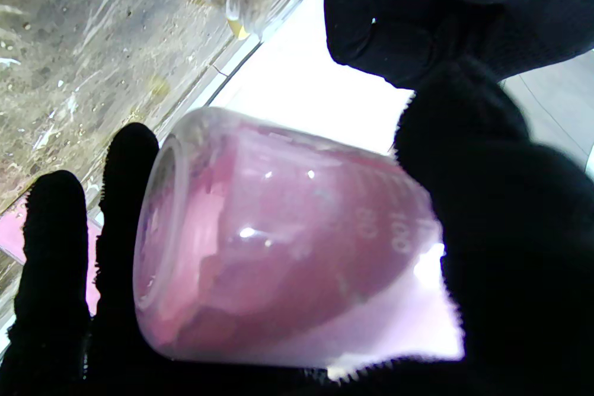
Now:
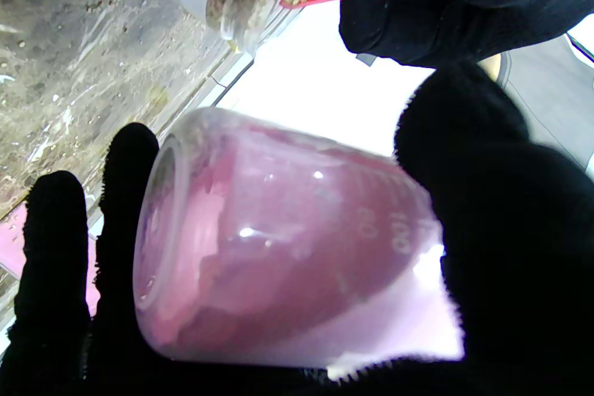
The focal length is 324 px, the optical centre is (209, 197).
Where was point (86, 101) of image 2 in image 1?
[91, 88]
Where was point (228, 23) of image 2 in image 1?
[239, 0]
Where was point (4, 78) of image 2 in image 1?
[10, 62]
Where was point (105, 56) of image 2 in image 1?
[109, 40]
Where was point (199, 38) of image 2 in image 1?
[201, 24]
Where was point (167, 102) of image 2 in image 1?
[169, 90]
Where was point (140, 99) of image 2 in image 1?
[143, 87]
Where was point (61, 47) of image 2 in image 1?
[66, 30]
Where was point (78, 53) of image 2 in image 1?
[83, 37]
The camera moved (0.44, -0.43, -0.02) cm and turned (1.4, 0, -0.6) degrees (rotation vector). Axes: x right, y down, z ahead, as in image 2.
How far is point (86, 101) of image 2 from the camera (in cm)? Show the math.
In image 1: (91, 88)
Lens distortion: small
Without the rotation = (91, 88) rotated by (-1.4, 0, 0.6) degrees = (93, 96)
Disparity in x = 93 - 86 = 7 px, too small to triangulate
Estimated depth ≈ 23.1 cm
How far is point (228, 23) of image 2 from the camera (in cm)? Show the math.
In image 1: (239, 0)
Lens distortion: small
Without the rotation = (239, 0) rotated by (-1.4, 0, 0.6) degrees = (241, 11)
Disparity in x = 241 - 228 = 13 px
Pixels from centre = 241 - 209 = 32 px
Depth = (focal length · move right - pixels from centre · move ahead) / disparity = (324 · 0.44 - 32 · (-0.02)) / 13 = (142.56 - (-0.64)) / 13 = 143.2 / 13 = 11.0 cm
